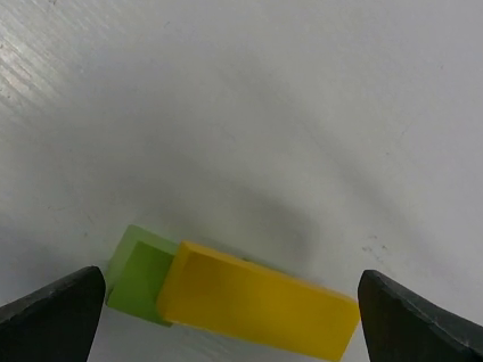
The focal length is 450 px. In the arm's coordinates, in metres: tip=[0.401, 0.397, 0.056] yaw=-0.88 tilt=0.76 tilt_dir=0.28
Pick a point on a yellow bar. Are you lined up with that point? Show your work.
Yellow bar: at (259, 302)
Spot straight below the gripper: (226, 277)
Error right in the picture: about 0.012 m
Error up in the picture: about -0.011 m
Picture right, in the arm's axes = (cos(yaw), sin(yaw)) = (cos(-0.88), sin(-0.88)) = (0.637, -0.771)
Picture up, in the arm's axes = (-sin(yaw), cos(yaw)) = (0.771, 0.637)
Move = error right * picture right + error up * picture up = 0.012 * (0.637, -0.771) + (-0.011) * (0.771, 0.637) = (-0.001, -0.016) m
Goal = tip + move = (0.401, 0.397) + (-0.001, -0.016) = (0.400, 0.381) m
Length of the move = sqrt((-0.001)^2 + (-0.016)^2) = 0.016 m
Lined up (within 0.02 m)? 0.016 < 0.02, so yes
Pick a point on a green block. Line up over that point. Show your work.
Green block: at (136, 277)
Spot straight below the gripper: (226, 277)
Error right in the picture: about -0.028 m
Error up in the picture: about 0.000 m
Picture right, in the arm's axes = (cos(yaw), sin(yaw)) = (cos(-0.88), sin(-0.88)) = (0.637, -0.771)
Picture up, in the arm's axes = (-sin(yaw), cos(yaw)) = (0.771, 0.637)
Move = error right * picture right + error up * picture up = -0.028 * (0.637, -0.771) + 0.000 * (0.771, 0.637) = (-0.018, 0.022) m
Goal = tip + move = (0.401, 0.397) + (-0.018, 0.022) = (0.383, 0.419) m
Length of the move = sqrt((-0.018)^2 + 0.022^2) = 0.028 m
Lined up to begin with (within 0.02 m)? 0.028 >= 0.02, so no
